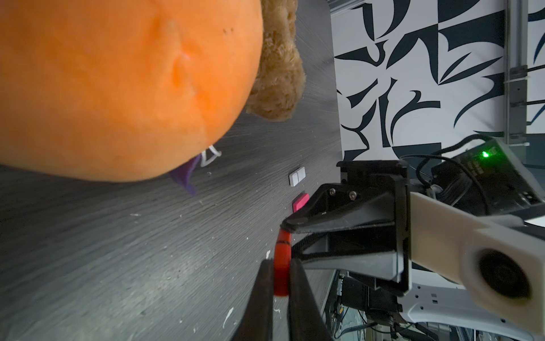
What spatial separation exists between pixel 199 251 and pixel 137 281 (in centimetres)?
4.4

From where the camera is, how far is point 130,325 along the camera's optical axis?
0.363 ft

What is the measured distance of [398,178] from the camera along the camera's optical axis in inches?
5.60

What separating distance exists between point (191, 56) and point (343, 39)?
2.625 ft

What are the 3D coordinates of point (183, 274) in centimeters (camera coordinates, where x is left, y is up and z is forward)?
(7.0, -7.6, 14.0)

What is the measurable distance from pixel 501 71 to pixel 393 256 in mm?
723

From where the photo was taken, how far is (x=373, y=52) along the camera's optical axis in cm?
65.7

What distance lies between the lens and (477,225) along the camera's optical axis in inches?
4.04

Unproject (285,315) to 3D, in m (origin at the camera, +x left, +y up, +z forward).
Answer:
(-0.011, -0.200, 0.269)

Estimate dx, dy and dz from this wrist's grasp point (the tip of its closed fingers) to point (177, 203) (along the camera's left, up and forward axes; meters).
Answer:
(0.073, 0.024, 0.044)

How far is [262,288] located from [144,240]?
0.296 feet

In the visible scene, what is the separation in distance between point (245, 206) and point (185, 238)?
72 mm

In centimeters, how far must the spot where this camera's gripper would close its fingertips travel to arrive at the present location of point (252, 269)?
13.4

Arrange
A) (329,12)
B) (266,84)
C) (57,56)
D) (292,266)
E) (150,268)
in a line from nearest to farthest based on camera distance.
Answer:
(57,56)
(292,266)
(150,268)
(266,84)
(329,12)

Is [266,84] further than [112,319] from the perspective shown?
Yes

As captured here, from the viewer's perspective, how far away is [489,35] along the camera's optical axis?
522 millimetres

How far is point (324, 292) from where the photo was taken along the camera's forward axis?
42.6cm

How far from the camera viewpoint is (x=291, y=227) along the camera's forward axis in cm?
11.8

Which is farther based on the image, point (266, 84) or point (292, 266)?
point (266, 84)

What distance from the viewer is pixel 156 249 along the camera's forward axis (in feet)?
0.410

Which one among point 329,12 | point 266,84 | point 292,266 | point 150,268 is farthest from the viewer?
point 329,12

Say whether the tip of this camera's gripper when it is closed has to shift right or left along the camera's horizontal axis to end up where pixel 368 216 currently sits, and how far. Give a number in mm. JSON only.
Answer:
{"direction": "right", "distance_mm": 62}

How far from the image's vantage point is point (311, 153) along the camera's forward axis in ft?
1.322

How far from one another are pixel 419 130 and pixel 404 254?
0.625 m

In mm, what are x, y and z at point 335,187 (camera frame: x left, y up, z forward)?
(-51, -19, 168)

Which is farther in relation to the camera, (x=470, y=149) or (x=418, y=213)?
(x=470, y=149)

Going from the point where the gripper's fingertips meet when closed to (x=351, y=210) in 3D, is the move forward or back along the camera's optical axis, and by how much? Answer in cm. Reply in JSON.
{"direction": "forward", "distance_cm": 3.2}
